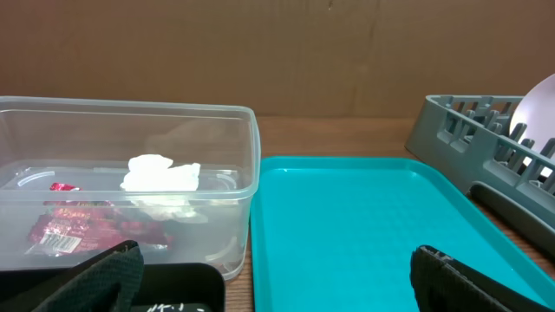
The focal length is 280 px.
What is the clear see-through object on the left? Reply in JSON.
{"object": "plastic container"}
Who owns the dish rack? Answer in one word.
Unknown
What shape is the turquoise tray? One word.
Rectangular
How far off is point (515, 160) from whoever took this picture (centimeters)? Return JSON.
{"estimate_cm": 37}
